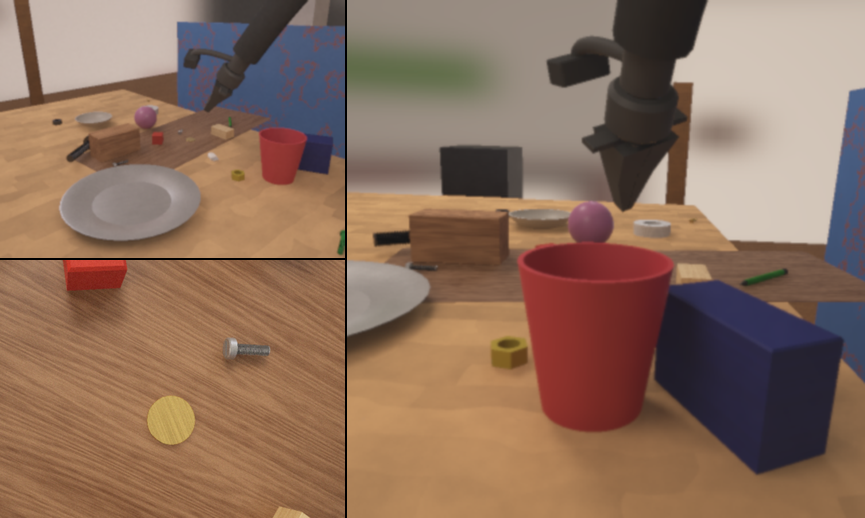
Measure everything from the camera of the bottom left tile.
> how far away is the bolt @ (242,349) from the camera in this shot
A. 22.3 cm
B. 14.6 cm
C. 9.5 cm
A
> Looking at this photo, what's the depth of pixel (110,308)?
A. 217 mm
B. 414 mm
A
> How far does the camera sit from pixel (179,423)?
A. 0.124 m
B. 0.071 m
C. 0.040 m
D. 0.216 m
D
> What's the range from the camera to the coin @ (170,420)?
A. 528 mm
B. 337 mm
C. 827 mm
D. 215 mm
D
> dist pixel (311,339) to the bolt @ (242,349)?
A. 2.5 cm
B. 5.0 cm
B
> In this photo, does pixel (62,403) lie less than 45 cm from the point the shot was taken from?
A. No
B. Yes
B
